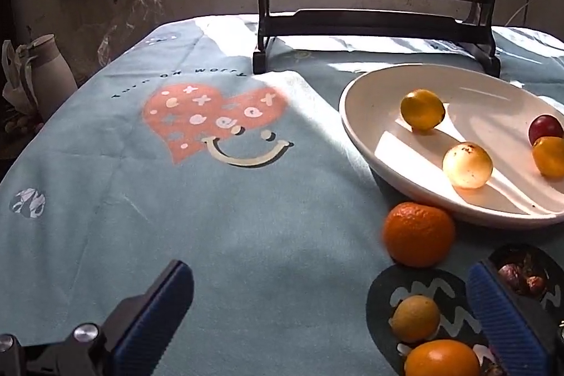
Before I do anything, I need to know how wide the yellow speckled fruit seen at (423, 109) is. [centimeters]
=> About 3.9 centimeters.
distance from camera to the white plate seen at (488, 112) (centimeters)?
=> Roughly 36.2 centimeters from the viewpoint.
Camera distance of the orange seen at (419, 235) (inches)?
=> Estimated at 7.6 inches.
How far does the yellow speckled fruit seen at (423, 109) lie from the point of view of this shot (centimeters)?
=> It's roughly 29.5 centimeters from the lens.
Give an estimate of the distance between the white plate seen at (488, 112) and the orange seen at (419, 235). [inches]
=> ~9.3 inches
